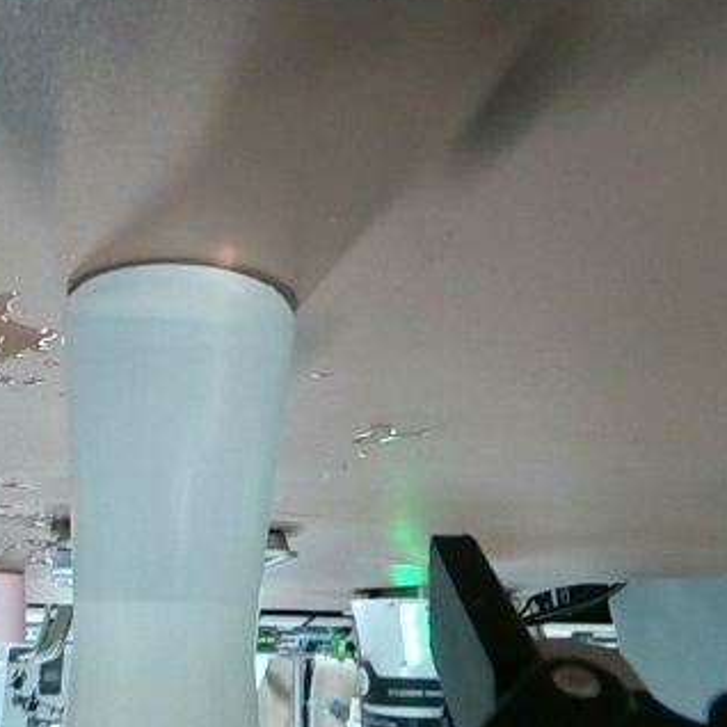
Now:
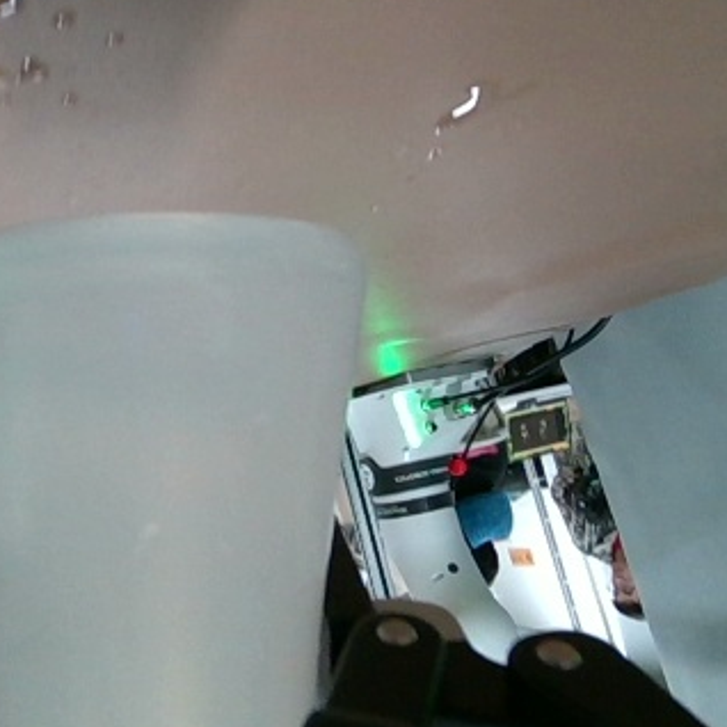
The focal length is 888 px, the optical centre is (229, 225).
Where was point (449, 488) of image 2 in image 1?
[442, 714]
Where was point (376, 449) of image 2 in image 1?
[376, 655]
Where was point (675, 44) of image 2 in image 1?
[540, 425]
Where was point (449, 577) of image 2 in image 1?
out of view
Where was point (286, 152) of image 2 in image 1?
hidden
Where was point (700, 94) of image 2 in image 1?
[590, 453]
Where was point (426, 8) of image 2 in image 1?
[311, 388]
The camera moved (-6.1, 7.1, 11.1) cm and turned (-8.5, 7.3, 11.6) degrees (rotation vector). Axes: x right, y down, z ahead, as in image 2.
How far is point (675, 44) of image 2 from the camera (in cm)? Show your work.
Same point in image 1: (540, 425)
Lens distortion: small
Without the rotation = (540, 425) rotated by (8.5, -7.3, -11.6) degrees = (433, 235)
Parallax in x = 433 - 675 = -242 px
Pixels from centre = 433 - 229 = 204 px
Depth = (focal length · move right - pixels from centre · move ahead) / parallax = (888 · (-6.1) - 204 · 11.1) / (-242) = (-5416.8 - 2264.4) / (-242) = -7681.2 / (-242) = 31.7 cm
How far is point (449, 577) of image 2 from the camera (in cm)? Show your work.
Same point in image 1: out of view, so can't triangulate
Depth ≈ 118.5 cm
